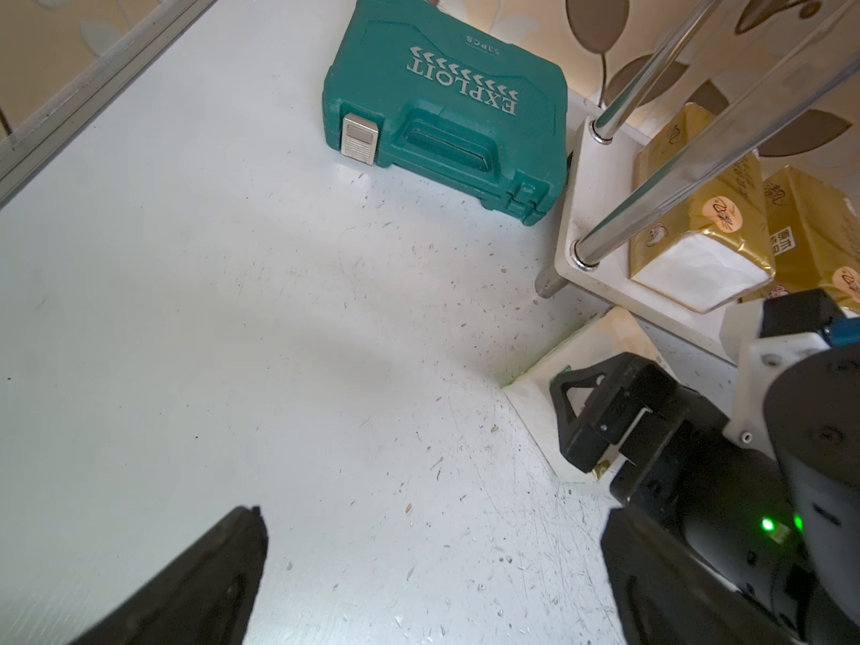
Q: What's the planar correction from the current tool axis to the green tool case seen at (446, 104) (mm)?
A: Right by 10 millimetres, up by 107 millimetres.
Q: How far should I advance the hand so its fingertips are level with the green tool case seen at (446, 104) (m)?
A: 0.333 metres.
